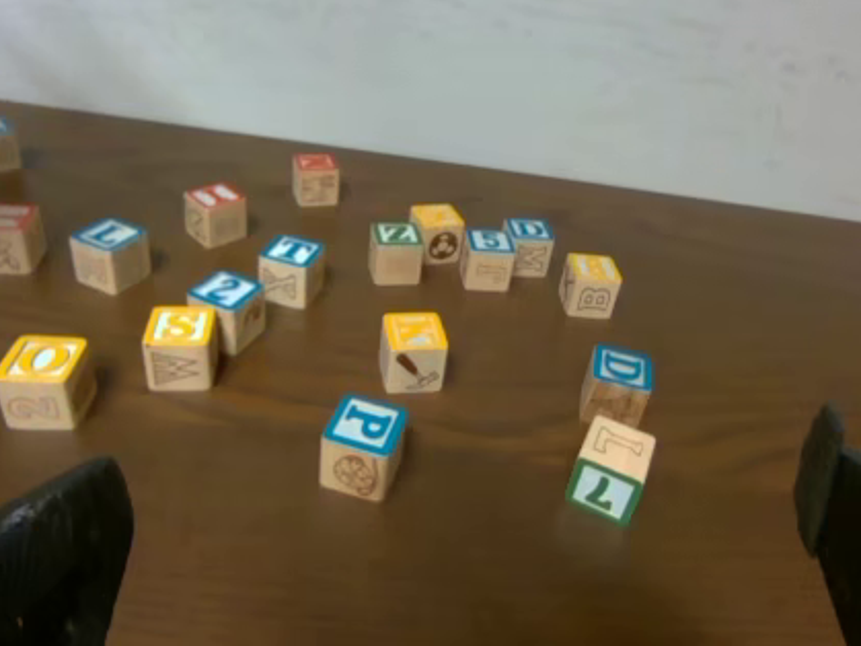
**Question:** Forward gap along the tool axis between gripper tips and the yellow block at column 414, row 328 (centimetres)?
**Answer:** 22.9 cm

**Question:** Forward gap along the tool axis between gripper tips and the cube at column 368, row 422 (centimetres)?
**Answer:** 16.2 cm

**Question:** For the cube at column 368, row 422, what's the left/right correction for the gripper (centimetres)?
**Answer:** left by 4.0 cm

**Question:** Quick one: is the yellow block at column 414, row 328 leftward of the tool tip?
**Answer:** yep

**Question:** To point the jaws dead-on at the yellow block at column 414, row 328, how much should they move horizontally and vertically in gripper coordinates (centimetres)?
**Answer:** left by 2.5 cm, down by 9.7 cm

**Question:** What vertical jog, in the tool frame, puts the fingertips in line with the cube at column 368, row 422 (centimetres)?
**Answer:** down by 10.6 cm

